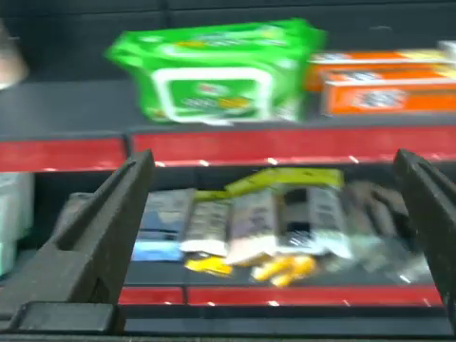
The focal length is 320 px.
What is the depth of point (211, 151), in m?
0.382
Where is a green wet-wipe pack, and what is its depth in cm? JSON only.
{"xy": [218, 74], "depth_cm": 31.4}
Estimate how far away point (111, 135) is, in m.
0.385
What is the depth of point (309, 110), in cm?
39.4
